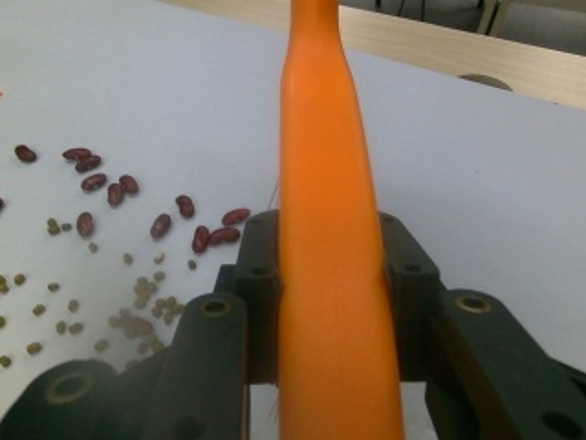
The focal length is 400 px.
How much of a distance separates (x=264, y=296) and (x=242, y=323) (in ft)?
0.038

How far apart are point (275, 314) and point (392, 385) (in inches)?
0.96

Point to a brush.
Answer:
(326, 184)

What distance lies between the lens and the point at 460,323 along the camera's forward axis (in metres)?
0.064

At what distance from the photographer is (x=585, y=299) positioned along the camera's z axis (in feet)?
0.584

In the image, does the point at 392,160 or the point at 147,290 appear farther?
the point at 392,160

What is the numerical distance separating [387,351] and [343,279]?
15 millimetres

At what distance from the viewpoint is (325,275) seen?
0.077 meters

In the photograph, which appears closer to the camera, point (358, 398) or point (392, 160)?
point (358, 398)

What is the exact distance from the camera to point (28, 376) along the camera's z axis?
0.544ft

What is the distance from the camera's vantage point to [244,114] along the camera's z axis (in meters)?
0.264

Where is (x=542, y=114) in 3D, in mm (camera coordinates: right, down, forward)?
(156, -66, 251)

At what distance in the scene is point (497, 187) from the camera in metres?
0.218

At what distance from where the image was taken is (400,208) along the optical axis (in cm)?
21.3

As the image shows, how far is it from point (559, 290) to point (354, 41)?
0.847ft

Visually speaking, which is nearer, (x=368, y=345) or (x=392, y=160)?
(x=368, y=345)

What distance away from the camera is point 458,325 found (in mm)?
63

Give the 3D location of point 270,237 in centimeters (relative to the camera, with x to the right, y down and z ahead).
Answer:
(-0.5, 0.4, 9.1)
